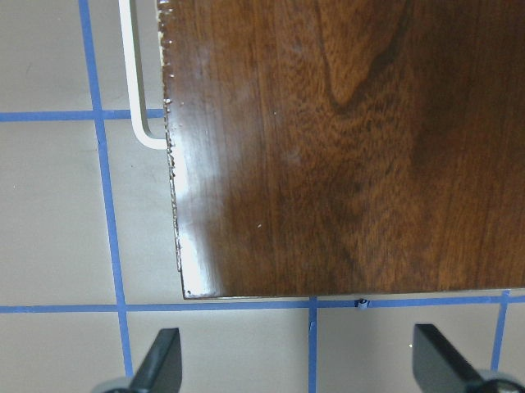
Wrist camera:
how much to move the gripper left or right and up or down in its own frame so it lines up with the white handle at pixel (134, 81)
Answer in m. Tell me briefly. Move 0.112 m to the left and 0.131 m up.
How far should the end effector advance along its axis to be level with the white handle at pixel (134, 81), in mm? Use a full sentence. Projected onto the approach axis, the distance from the fingertips to the white handle at pixel (134, 81) comes to 143 mm.
